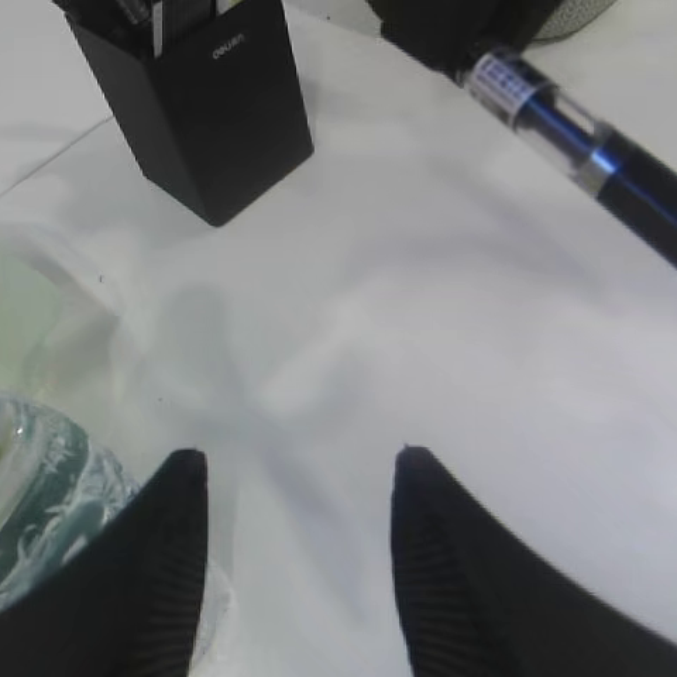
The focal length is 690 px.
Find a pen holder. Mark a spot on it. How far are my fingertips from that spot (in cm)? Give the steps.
Where the fingertips would meet: pixel (298, 498), depth ≈ 12.0 cm
Pen holder: pixel (210, 116), depth ≈ 32.5 cm
Forward = object depth - fingertip depth = 32.5 - 12.0 = 20.5 cm
Right of the fingertips ≈ -3.7 cm
Down from the fingertips ≈ -12.5 cm
Straight-line distance = sqrt(forward^2 + right^2 + down^2) = sqrt(20.5^2 + (-3.7)^2 + (-12.5)^2) = 24.3 cm
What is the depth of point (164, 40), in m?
0.285
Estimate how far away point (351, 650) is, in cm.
24.0
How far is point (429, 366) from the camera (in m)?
0.297
